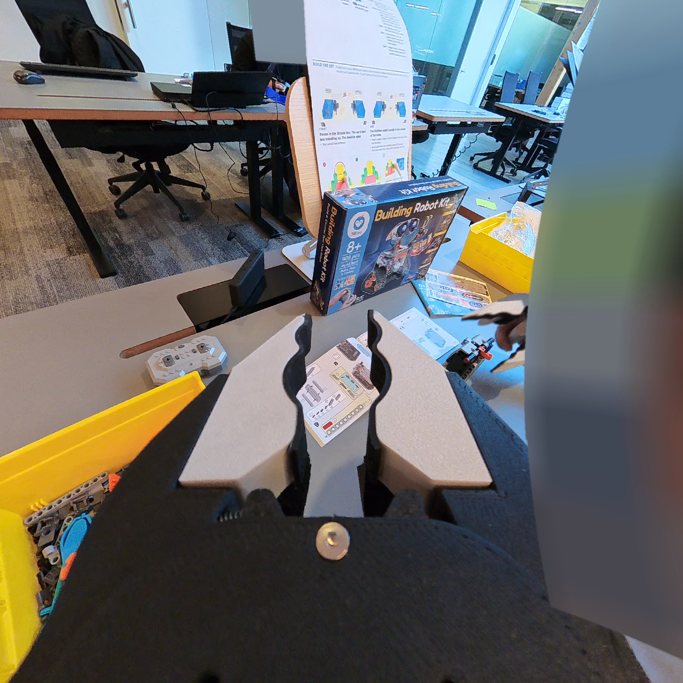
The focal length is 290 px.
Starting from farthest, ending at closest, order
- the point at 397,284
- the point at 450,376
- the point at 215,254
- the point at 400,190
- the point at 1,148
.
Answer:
1. the point at 1,148
2. the point at 215,254
3. the point at 397,284
4. the point at 400,190
5. the point at 450,376

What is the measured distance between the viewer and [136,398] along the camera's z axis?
1.008 ft

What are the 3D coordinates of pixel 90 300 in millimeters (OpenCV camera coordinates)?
(-453, -75, 517)

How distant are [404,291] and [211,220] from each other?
1961mm

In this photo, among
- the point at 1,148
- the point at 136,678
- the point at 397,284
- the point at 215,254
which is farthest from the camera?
the point at 1,148

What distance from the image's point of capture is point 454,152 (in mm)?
3117

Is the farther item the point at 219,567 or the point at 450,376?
the point at 450,376

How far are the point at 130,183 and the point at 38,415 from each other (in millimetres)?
2655

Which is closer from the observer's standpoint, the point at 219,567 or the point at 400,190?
the point at 219,567

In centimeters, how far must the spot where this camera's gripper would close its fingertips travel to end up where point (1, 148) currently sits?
387.2

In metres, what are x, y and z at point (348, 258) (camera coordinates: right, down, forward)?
(0.012, -0.145, 0.502)

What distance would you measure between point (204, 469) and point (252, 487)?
12 mm

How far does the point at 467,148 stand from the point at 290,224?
402.5 cm

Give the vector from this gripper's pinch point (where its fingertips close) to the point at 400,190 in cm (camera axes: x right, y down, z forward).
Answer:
(10.3, -24.8, 34.6)

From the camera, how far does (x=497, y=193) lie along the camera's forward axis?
1250mm

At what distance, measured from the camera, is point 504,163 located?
446.2 cm

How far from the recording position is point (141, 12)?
9.415ft

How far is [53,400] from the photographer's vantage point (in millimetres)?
391

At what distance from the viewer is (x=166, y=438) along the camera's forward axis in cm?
7.3

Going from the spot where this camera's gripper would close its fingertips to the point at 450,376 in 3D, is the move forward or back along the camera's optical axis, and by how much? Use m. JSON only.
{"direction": "back", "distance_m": 0.060}

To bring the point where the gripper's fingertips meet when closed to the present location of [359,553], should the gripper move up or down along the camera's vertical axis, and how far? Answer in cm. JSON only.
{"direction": "down", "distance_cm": 5.0}

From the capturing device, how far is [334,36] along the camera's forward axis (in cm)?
43.7

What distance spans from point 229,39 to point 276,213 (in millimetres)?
1560

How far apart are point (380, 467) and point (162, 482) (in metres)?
0.050

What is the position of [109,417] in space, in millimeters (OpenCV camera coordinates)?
(-238, 78, 294)

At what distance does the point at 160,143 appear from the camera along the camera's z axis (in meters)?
1.314

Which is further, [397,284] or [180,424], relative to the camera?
[397,284]
